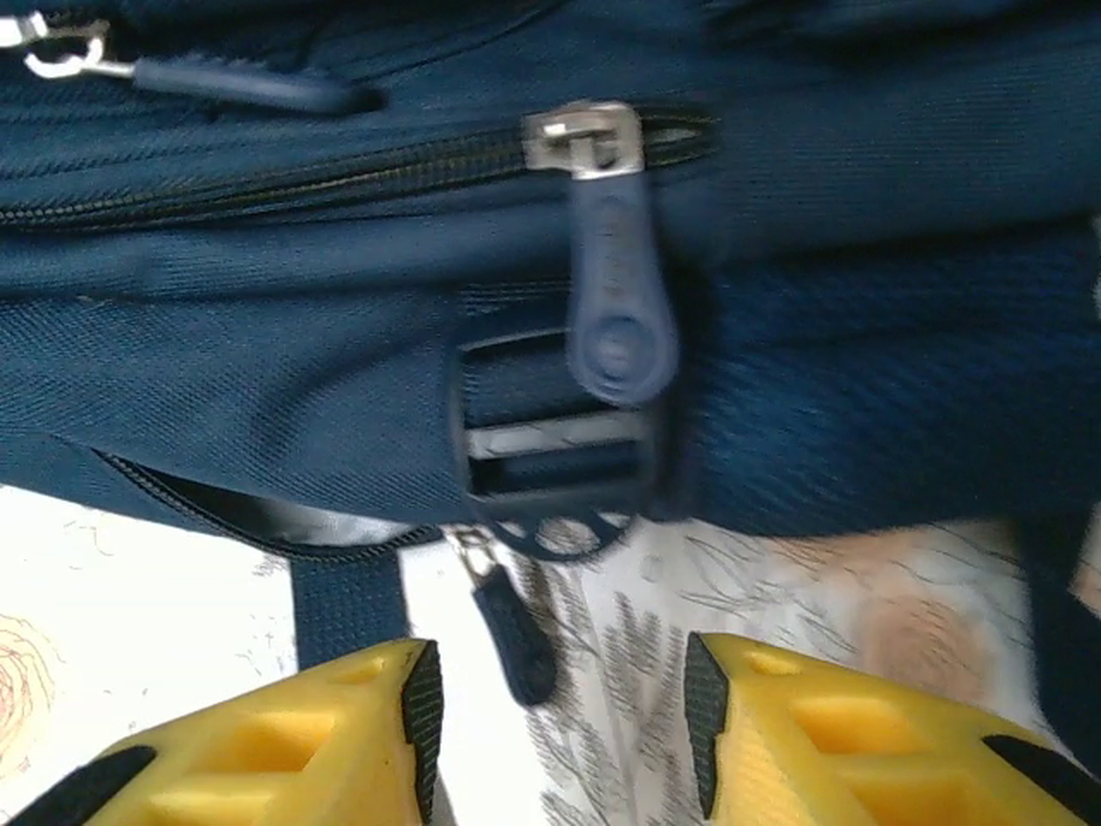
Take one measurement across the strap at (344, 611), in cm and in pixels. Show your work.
True size ~ 2.4 cm
Opposite edges: (295, 615), (405, 607)
Size in the image = sqrt((405 - 295)**2 + (615 - 607)**2) = 110 px
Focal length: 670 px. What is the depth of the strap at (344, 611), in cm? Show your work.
Depth = focal length * true size / size in the image = 670 * 2.4 / 110 = 14.6 cm
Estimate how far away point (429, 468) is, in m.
0.11
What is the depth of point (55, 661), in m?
0.14
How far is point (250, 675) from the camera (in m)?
0.14
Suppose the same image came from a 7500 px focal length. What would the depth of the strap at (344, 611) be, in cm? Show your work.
Depth = focal length * true size / size in the image = 7500 * 2.4 / 110 = 163.6 cm
